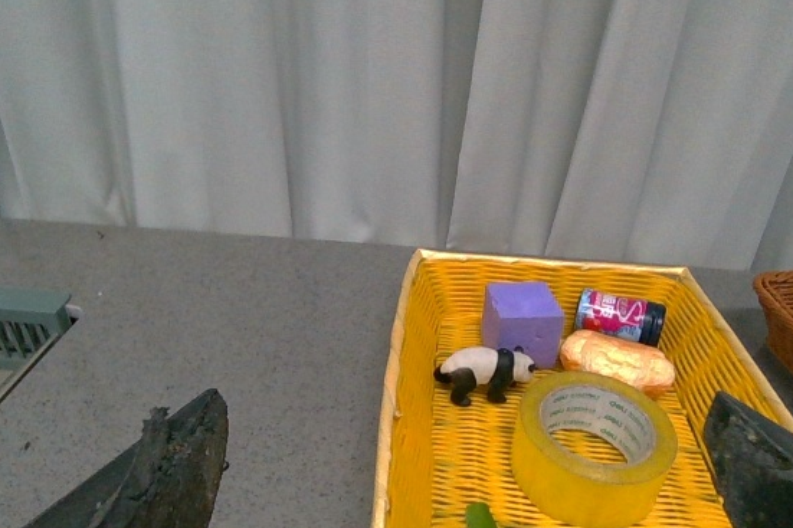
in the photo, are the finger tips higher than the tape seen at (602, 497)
Yes.
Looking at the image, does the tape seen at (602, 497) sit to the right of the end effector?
Yes
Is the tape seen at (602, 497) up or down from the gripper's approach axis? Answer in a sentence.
To aim directly at the tape seen at (602, 497), the end effector must shift, in its own frame, down.
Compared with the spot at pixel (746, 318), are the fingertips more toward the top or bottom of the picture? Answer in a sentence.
The fingertips are nearer the bottom of the picture than the spot at pixel (746, 318).
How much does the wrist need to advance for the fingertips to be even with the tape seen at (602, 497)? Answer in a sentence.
To be level with the tape seen at (602, 497), the gripper must still advance 0.180 metres.
